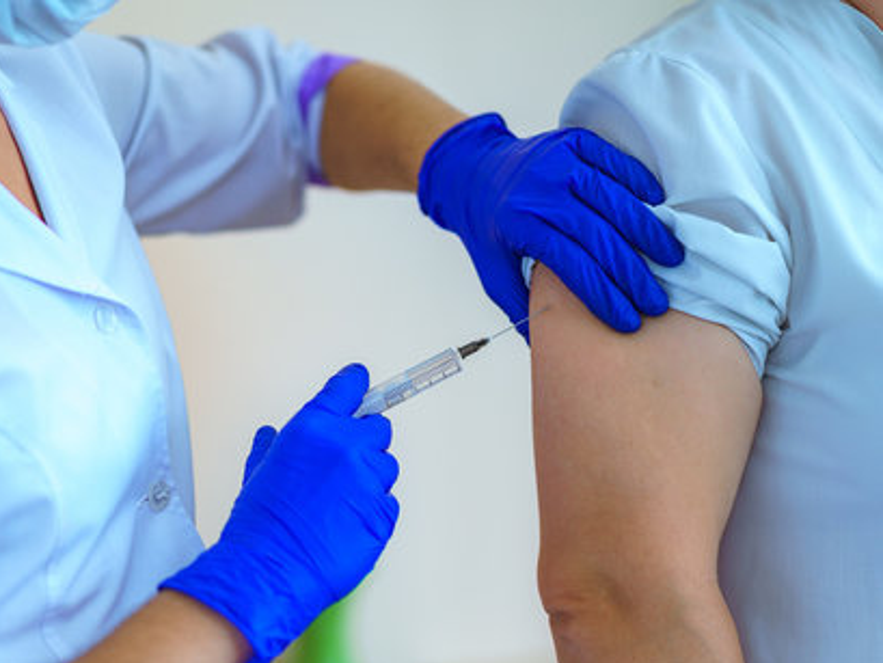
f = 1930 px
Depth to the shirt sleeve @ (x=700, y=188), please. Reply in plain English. The range from the camera to the shirt sleeve @ (x=700, y=188) is 108.5 cm.
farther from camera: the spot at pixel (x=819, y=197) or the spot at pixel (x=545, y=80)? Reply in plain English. Of the pair the spot at pixel (x=819, y=197) and the spot at pixel (x=545, y=80), the one farther out is the spot at pixel (x=545, y=80).
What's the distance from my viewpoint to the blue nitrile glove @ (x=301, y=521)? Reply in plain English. The blue nitrile glove @ (x=301, y=521) appears at a camera distance of 111.3 cm.
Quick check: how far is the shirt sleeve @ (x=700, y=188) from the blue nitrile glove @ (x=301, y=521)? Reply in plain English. The blue nitrile glove @ (x=301, y=521) lies at a distance from the shirt sleeve @ (x=700, y=188) of about 29.5 cm.
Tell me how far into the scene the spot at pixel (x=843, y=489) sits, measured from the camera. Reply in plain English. The range from the camera to the spot at pixel (x=843, y=489) is 107.0 cm.
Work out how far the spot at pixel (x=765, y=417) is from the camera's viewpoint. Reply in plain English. The photo places the spot at pixel (x=765, y=417) at a depth of 109.8 cm.
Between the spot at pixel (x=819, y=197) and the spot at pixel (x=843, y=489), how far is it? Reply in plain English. As the crow flies, the spot at pixel (x=843, y=489) to the spot at pixel (x=819, y=197) is 16.2 cm.
